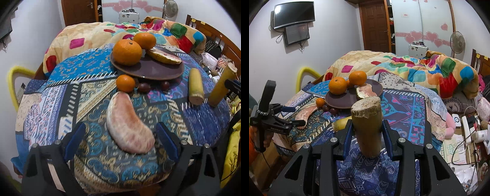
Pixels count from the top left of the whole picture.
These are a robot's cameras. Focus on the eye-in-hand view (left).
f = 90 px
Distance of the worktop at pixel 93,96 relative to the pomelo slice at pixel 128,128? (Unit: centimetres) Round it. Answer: Estimated: 9 cm.
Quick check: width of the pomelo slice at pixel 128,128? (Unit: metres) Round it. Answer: Looks like 0.04 m.
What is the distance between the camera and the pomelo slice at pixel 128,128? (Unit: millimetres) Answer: I'd estimate 107 mm.
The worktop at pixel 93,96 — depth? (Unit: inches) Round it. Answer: The camera is 6 in from the worktop at pixel 93,96.
